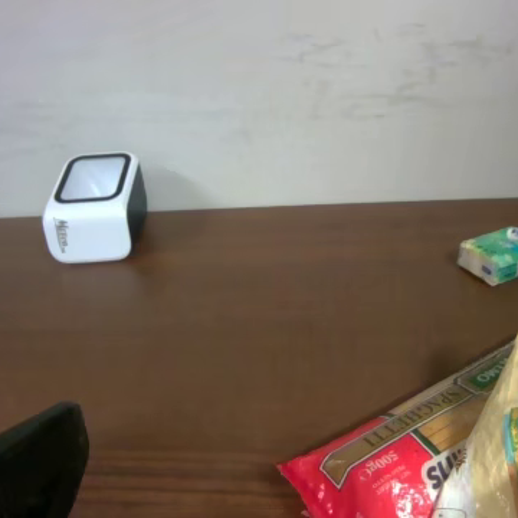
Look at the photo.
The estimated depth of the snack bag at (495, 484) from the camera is 21 centimeters.
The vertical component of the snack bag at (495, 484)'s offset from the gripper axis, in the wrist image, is 11 centimeters down.
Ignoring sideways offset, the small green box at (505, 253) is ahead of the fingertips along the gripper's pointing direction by 34 centimeters.
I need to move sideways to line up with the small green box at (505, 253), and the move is 19 centimeters right.
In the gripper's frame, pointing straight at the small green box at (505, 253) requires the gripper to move down.
